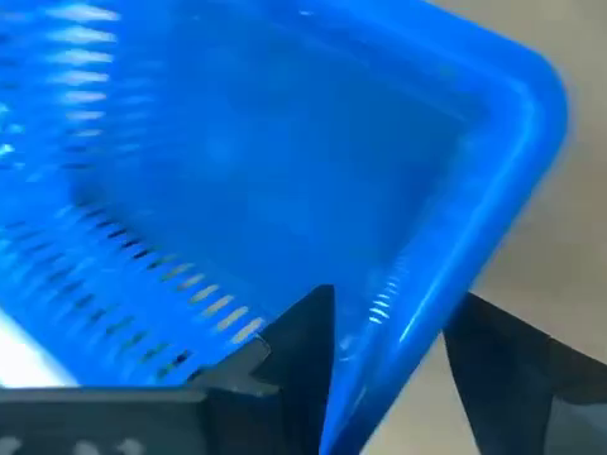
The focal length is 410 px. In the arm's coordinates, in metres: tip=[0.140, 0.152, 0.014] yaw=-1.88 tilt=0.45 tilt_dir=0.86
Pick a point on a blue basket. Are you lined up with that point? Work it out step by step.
Blue basket: pixel (220, 153)
Going straight down, the gripper lands at: (409, 284)
Error right in the picture ≈ -0.066 m
Error up in the picture ≈ 0.040 m
Picture right, in the arm's axes = (cos(yaw), sin(yaw)) = (cos(-1.88), sin(-1.88)) = (-0.304, -0.953)
Picture up, in the arm's axes = (-sin(yaw), cos(yaw)) = (0.953, -0.304)
Move = error right · picture right + error up · picture up = -0.066 · (-0.304, -0.953) + 0.040 · (0.953, -0.304) = (0.058, 0.051) m
Goal = tip + move = (0.140, 0.152) + (0.058, 0.051) = (0.198, 0.203) m
Length of the move = √(0.058² + 0.051²) = 0.077 m
Lined up (within 0.02 m)? 0.077 ≥ 0.02, so no
